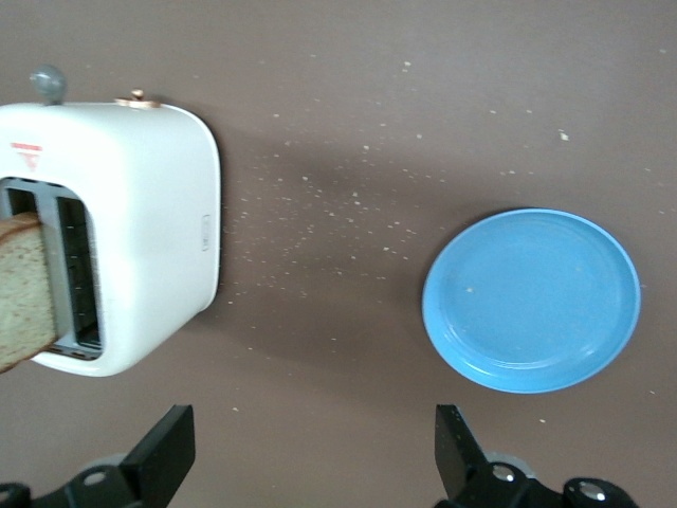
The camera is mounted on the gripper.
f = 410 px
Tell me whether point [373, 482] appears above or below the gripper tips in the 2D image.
Below.
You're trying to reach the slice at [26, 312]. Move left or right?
left
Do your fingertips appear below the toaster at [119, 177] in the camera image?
Yes.
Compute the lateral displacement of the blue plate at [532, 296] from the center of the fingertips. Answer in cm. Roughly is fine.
right: 20
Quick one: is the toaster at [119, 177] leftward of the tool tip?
Yes.
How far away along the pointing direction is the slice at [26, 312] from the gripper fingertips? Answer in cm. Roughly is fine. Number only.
15
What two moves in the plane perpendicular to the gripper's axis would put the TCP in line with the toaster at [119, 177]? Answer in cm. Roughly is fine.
left: 15; up: 11
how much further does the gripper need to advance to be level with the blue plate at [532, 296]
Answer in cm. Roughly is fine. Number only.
25
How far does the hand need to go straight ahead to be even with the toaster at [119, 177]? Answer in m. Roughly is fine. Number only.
0.13
